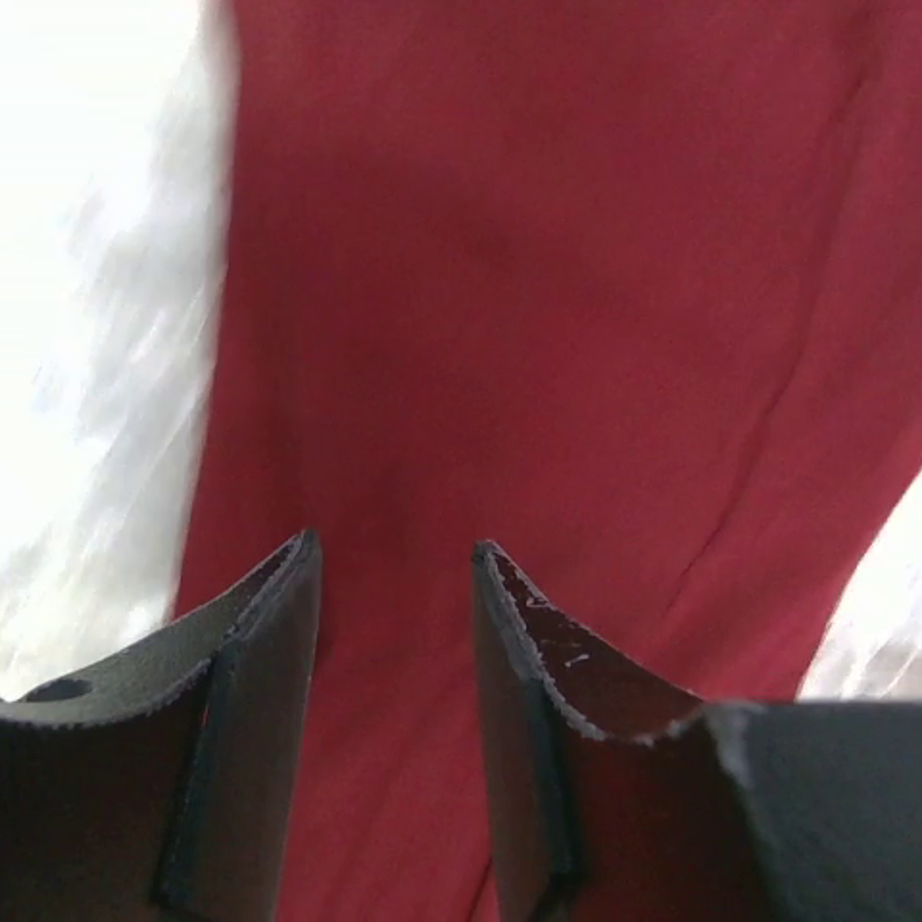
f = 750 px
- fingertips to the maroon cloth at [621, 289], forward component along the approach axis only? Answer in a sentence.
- The approach-axis offset between the TCP and the maroon cloth is 96mm.
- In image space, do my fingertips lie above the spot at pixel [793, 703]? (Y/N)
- Y.
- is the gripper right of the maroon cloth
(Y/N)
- N
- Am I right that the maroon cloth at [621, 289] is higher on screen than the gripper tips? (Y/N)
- Y.
